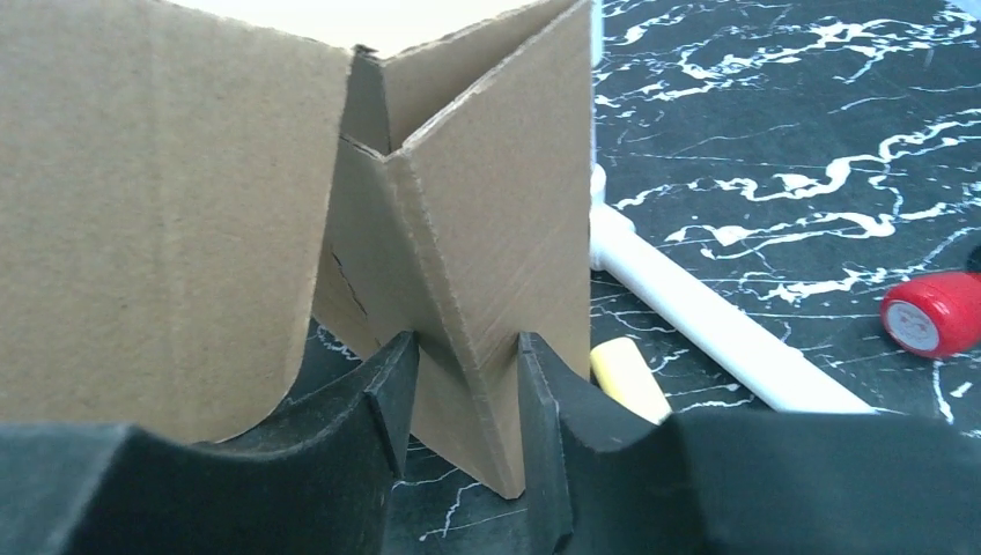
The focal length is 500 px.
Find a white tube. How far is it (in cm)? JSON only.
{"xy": [767, 364], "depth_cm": 21.7}
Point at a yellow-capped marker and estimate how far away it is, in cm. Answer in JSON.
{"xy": [621, 370], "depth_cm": 23.1}
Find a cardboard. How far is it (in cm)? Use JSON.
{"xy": [455, 260], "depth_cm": 11.3}
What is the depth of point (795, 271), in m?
0.269
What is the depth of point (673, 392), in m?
0.239
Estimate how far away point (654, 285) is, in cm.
25.2
